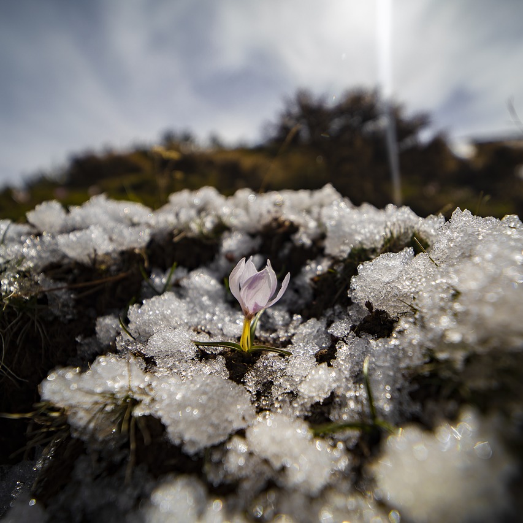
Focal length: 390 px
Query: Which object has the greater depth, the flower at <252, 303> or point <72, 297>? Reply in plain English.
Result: Looking at the flower at <252, 303> and point <72, 297>, the one further back is point <72, 297>.
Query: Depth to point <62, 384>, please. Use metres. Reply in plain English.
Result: Seen from the camera, point <62, 384> lies at a depth of 0.207 metres.
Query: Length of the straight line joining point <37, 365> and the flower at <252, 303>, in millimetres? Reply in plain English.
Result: Point <37, 365> and the flower at <252, 303> sit about 158 millimetres from each other.
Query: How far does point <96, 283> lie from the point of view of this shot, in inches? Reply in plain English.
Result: Relative to the camera, point <96, 283> sits at a depth of 11.7 inches.
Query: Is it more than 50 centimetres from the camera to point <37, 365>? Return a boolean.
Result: false
